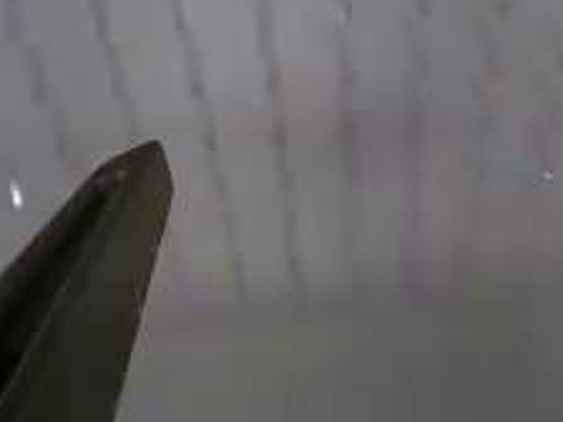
Query: Find the distance between pixel (74, 99) and the camera. (in cm) No need to be exact.
Result: 33 centimetres
Query: Which lies at a shorter distance from the camera: pixel (255, 184) or pixel (174, 21)?
Result: Pixel (174, 21)
Query: How long would a straight line from pixel (290, 182) to pixel (74, 99) be? (in cm) No need to be exact.
Result: 9 centimetres
Query: Depth of pixel (240, 403) from the viewer? (in cm) No need to be exact.
Result: 36 centimetres
Query: Give me the depth of pixel (26, 124). (in cm) No need to be exact.
Result: 34 centimetres
Query: What's the z-distance of pixel (8, 214) from the camera? (in cm) No need to be exact.
Result: 37 centimetres
